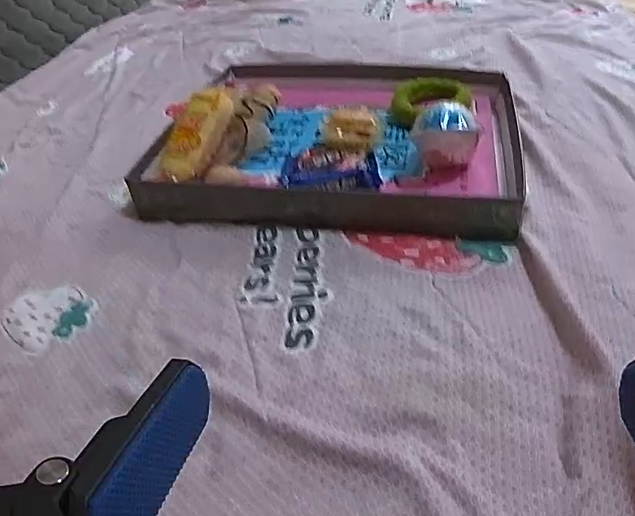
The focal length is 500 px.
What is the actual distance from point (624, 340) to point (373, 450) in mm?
148

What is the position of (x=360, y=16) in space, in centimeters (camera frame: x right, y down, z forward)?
(5.6, -37.2, 70.8)

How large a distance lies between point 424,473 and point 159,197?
0.28 metres

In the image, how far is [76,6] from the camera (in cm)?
85.7

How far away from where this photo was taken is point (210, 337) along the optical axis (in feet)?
0.92

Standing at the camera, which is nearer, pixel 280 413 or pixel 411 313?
pixel 280 413

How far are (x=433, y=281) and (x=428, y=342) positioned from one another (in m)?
0.05

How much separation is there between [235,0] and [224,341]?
31.10 inches

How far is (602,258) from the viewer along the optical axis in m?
0.28

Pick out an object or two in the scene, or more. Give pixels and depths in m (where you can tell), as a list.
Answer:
- small round cake (350,127): 0.365 m
- yellow snack pack (194,132): 0.385 m
- green ring (432,95)
- blue wrapper (332,171): 0.357 m
- shallow dark tray (324,215): 0.349 m

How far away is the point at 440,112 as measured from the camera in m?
0.35

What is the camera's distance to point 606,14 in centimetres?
70.9

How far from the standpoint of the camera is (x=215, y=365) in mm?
264

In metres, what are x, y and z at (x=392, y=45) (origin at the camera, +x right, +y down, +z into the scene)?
(0.089, -0.272, 0.593)

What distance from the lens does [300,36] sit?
64.8 centimetres

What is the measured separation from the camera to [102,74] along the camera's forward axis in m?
0.64

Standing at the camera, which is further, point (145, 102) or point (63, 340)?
point (145, 102)

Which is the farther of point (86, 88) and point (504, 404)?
point (86, 88)
